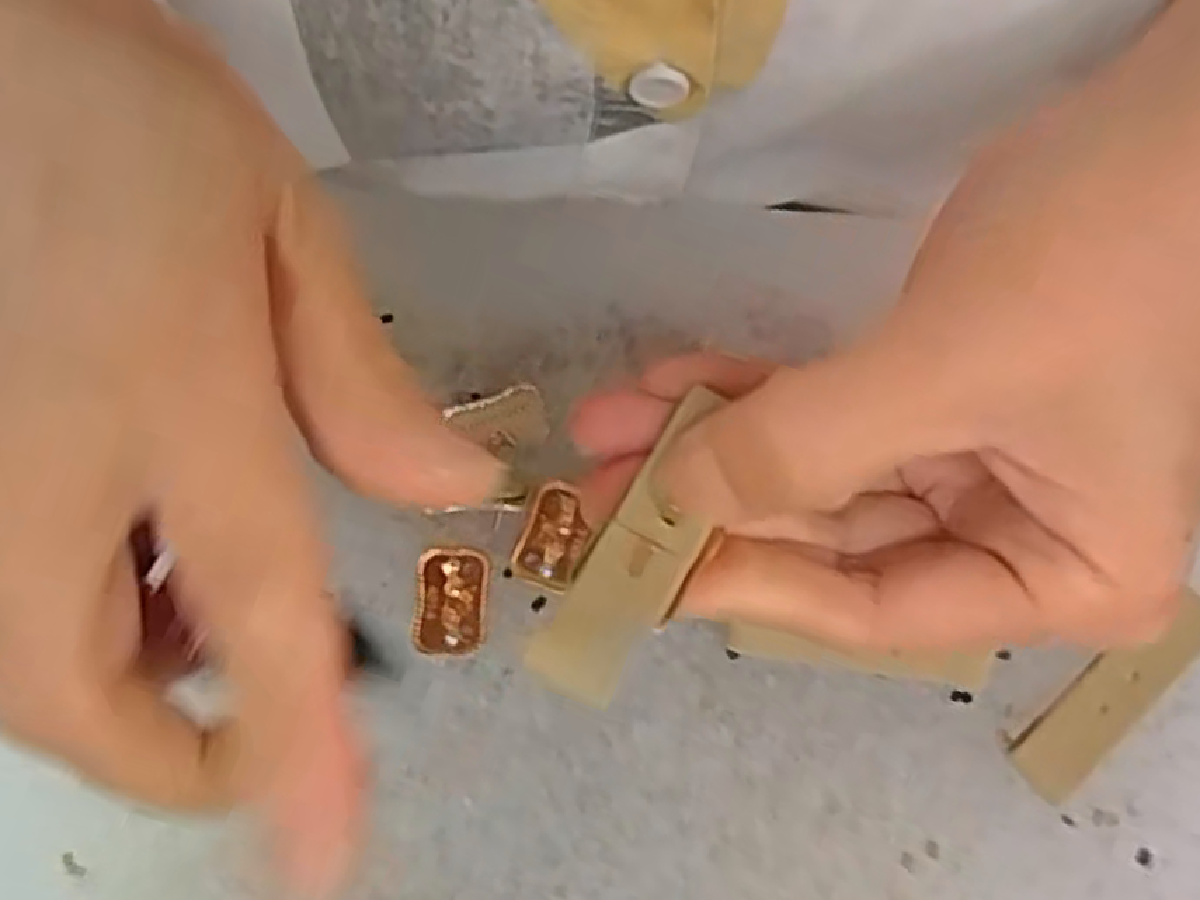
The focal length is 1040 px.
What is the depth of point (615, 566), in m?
0.16
